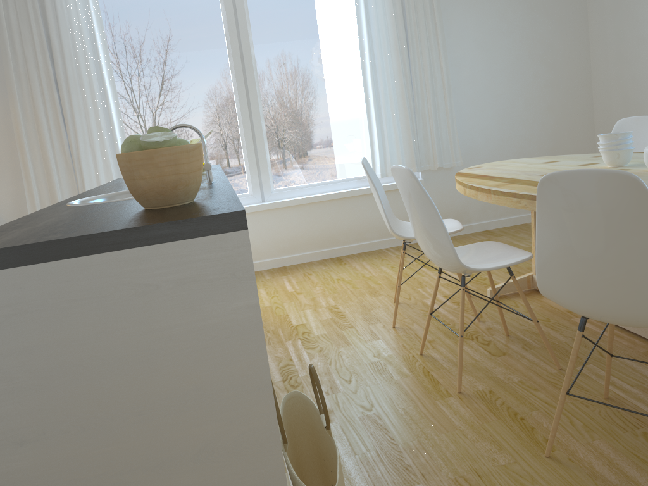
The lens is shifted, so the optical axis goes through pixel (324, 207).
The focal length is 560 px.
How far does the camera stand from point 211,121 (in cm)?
449

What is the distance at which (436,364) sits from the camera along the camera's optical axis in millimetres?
2467

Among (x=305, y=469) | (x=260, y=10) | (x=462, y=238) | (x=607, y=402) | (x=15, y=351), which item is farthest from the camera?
(x=462, y=238)

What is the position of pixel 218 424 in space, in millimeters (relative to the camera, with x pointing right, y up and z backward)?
(-217, -444, -1144)

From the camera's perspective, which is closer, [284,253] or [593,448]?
[593,448]

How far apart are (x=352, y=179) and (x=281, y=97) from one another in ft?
2.95

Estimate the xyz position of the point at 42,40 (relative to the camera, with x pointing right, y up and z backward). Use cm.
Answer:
(-202, 120, -402)

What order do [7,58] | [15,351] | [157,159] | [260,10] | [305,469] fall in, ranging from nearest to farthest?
[15,351], [157,159], [305,469], [7,58], [260,10]

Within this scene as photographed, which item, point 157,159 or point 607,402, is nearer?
point 157,159

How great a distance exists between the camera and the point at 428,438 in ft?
6.26

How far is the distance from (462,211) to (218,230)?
4.08m

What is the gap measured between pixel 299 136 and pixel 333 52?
0.74 m

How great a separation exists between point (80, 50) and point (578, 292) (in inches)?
149

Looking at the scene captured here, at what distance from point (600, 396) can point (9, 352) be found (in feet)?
6.29

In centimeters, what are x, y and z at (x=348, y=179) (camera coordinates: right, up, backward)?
(21, 24, -476)

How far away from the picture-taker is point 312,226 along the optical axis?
15.3ft

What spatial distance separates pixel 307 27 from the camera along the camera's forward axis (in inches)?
179

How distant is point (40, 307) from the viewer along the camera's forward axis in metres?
1.05

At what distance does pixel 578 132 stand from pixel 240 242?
471 centimetres

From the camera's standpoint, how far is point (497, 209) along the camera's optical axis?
196 inches

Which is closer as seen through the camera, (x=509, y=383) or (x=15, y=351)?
(x=15, y=351)

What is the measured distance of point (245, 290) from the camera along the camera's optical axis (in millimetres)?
1124

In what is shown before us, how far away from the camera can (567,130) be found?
5037 mm
